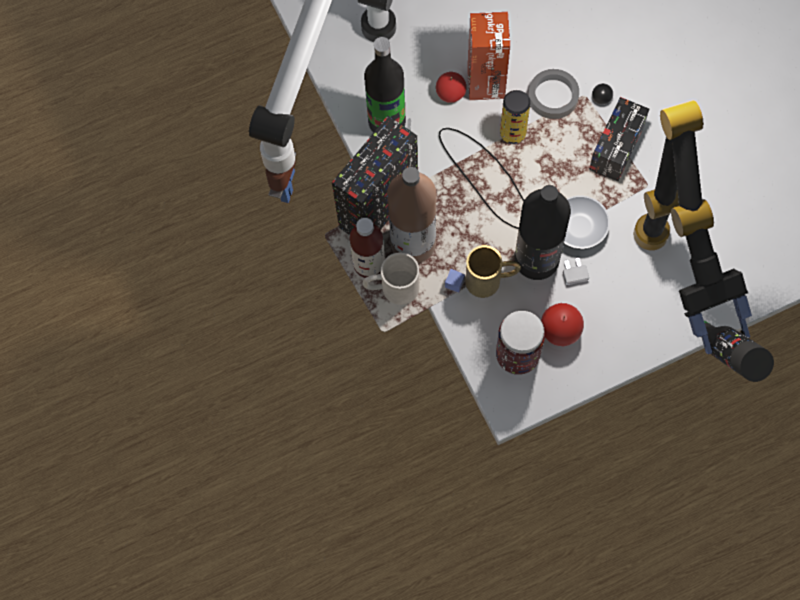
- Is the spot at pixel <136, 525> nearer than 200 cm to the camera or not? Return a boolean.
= False
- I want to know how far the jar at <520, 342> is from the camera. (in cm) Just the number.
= 251
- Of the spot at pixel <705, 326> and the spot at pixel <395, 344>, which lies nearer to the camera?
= spot at pixel <705, 326>
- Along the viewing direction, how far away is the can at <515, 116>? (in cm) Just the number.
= 268
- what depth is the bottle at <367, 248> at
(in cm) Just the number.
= 258
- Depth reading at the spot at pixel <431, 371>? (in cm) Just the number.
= 357
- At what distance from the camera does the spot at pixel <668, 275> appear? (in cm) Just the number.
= 270
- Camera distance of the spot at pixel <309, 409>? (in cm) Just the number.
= 355
